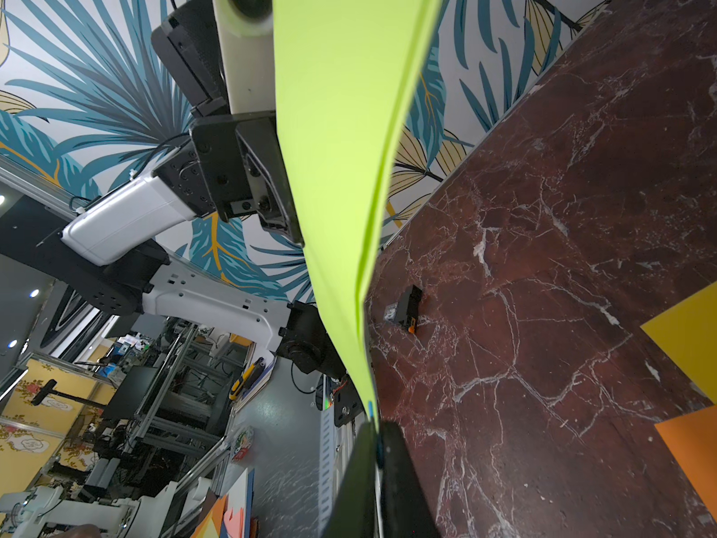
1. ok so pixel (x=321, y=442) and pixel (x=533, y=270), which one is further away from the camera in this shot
pixel (x=321, y=442)
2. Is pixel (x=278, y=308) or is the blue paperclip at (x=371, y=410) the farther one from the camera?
pixel (x=278, y=308)
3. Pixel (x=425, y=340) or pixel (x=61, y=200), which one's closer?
pixel (x=425, y=340)
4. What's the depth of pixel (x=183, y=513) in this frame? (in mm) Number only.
805
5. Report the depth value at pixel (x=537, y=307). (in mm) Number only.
331
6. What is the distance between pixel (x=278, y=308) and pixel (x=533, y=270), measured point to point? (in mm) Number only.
367
